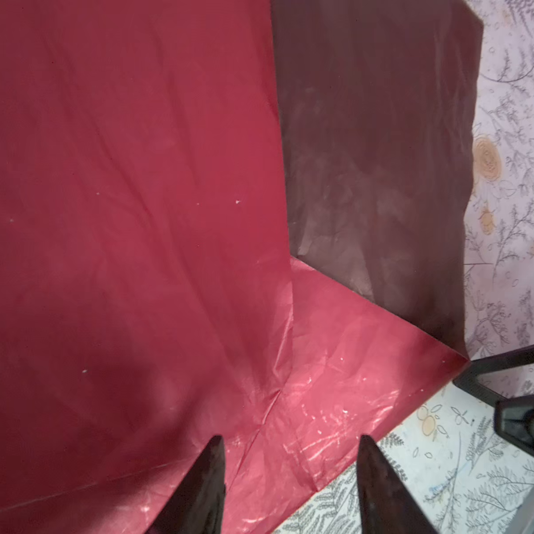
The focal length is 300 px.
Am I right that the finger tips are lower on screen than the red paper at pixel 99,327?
yes
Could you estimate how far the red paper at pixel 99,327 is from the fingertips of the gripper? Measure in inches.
3.9 inches
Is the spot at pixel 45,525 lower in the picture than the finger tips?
yes
